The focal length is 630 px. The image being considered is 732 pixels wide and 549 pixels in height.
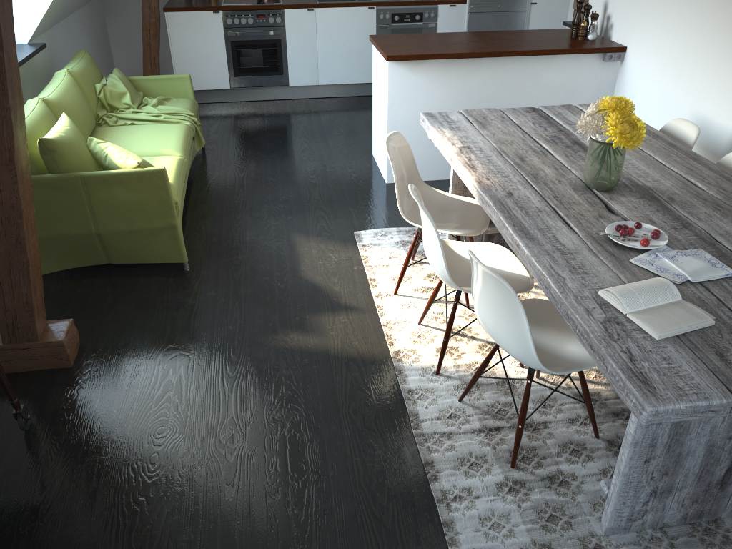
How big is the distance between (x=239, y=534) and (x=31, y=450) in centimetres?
94

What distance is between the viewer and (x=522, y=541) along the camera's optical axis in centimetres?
207

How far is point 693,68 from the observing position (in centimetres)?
370

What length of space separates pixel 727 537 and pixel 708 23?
9.15ft

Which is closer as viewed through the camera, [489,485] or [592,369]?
[489,485]

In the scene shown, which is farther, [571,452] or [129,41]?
[129,41]

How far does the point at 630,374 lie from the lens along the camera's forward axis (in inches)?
63.1

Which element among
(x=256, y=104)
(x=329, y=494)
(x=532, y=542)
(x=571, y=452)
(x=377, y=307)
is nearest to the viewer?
(x=532, y=542)

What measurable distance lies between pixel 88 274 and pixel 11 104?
144cm

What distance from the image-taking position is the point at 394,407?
8.61 feet

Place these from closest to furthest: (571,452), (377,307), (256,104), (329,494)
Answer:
(329,494) < (571,452) < (377,307) < (256,104)

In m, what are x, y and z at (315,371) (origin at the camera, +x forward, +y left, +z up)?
(2.82, 0.22, -0.43)

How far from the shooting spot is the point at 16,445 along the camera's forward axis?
2.45 m

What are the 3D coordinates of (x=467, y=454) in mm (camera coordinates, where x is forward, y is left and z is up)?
(2390, -381, -680)

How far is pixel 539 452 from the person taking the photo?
2.40 metres

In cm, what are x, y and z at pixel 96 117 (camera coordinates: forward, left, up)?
(444, 189, 110)

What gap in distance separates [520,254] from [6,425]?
212 centimetres

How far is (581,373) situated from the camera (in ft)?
7.70

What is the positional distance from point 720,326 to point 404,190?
5.91 feet

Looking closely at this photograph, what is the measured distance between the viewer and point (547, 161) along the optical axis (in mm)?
2866

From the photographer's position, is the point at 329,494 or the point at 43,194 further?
the point at 43,194

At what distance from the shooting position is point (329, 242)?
3.86 metres

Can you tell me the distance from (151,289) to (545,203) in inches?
82.9
